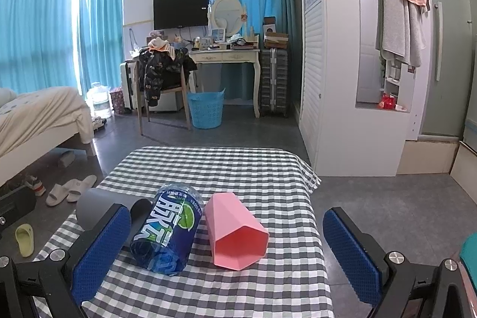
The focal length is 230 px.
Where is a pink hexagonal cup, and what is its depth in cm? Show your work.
Location: (237, 237)
Edge pixels: (208, 235), (262, 225)
Apparent size = √((262 − 208)² + (235 − 225)²) = 55 px
True size ≈ 6.0 cm
Depth = focal length × true size ÷ apparent size = 230 × 6.0 ÷ 55 = 25.1 cm
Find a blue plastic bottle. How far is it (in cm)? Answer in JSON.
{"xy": [160, 247], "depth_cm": 21.1}
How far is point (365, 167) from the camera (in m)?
1.25
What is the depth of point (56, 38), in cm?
245.1
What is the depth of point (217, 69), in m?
2.66
